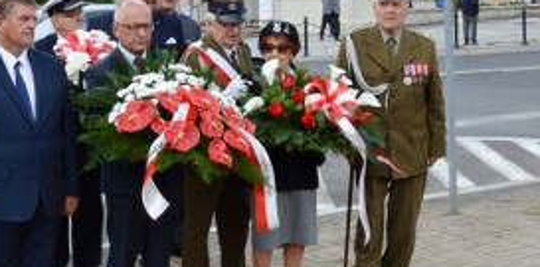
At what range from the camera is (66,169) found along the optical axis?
6567mm

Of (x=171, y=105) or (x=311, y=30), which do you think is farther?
(x=311, y=30)

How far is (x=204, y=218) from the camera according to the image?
7601 millimetres

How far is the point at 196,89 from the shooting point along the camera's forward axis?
21.7ft

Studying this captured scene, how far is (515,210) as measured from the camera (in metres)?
11.0

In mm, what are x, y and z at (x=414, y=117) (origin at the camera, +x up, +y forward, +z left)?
(100, 7647, -912)

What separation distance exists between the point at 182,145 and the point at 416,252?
336 centimetres

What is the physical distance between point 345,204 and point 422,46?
4.13m

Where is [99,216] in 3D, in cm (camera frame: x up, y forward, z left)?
(-61, 888, 125)

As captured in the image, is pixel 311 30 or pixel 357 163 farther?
pixel 311 30

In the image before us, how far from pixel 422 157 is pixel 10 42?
2771 millimetres

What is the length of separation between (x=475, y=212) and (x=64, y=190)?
5282mm

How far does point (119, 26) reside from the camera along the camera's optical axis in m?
7.04

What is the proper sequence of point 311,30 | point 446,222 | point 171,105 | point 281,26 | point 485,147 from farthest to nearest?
point 311,30 > point 485,147 > point 446,222 > point 281,26 > point 171,105

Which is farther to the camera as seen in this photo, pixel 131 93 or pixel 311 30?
pixel 311 30

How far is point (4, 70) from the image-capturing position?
250 inches

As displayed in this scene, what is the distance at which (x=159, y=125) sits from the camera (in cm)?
648

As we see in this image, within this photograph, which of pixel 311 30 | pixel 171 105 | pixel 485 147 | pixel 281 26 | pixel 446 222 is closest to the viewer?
pixel 171 105

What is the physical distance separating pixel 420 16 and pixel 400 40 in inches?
1366

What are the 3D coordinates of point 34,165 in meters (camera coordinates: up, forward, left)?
(-0.17, 6.37, 1.24)

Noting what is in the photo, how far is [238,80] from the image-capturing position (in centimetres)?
747

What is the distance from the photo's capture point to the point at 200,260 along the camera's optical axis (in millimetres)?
7573

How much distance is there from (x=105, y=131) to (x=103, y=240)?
3652mm
